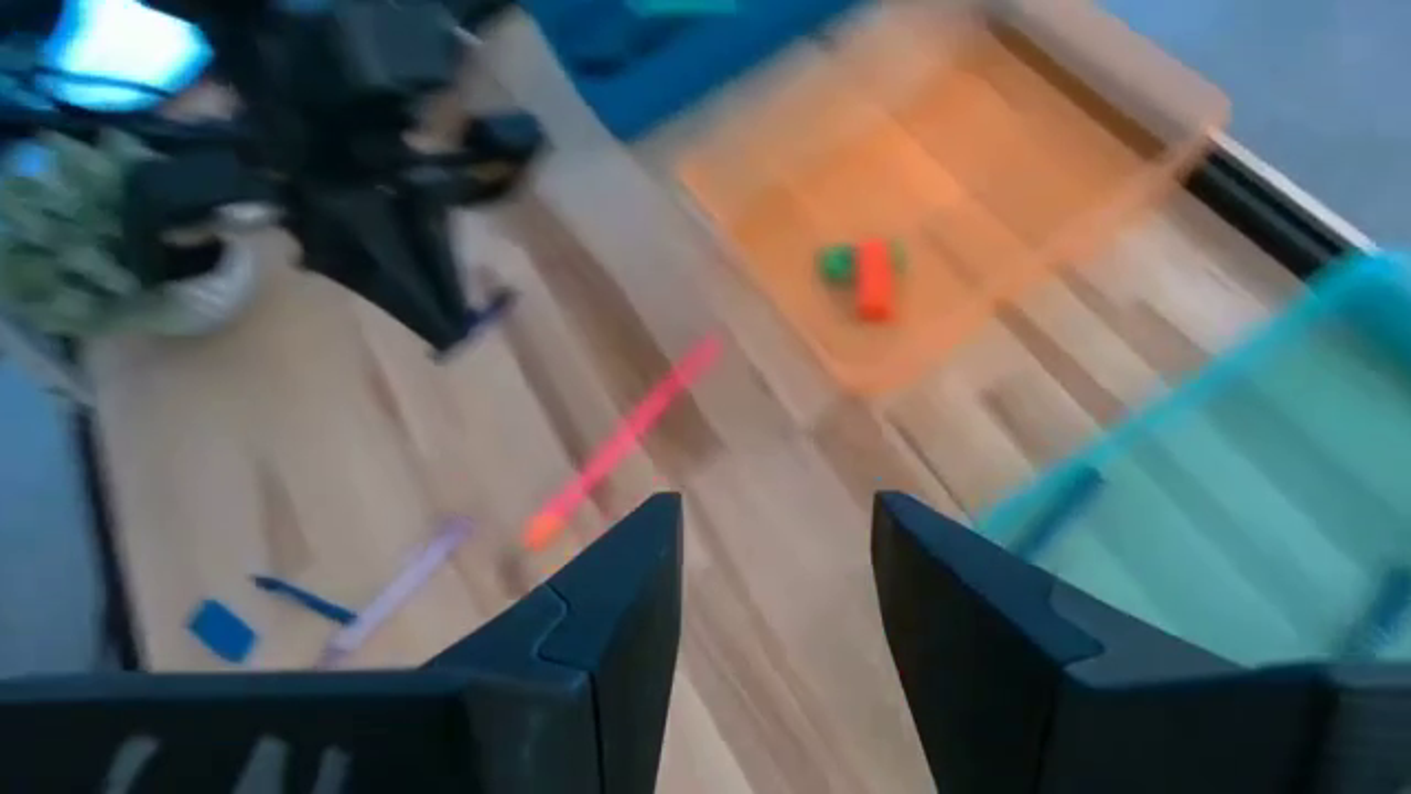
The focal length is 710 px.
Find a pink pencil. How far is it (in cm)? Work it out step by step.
Pixel: (633, 426)
Edge pixels: (527, 545), (716, 338)
Apparent size = √((716 − 527)² + (545 − 338)²) = 280 px
Actual size ≈ 17.7 cm
Depth = focal length × actual size ÷ apparent size = 710 × 17.7 ÷ 280 = 44.9 cm
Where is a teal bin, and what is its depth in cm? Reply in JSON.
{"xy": [1222, 519], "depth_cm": 36.5}
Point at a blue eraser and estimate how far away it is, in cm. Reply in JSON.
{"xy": [217, 627], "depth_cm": 46.5}
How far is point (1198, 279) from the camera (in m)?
0.411
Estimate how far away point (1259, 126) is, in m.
1.332
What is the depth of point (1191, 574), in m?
0.360
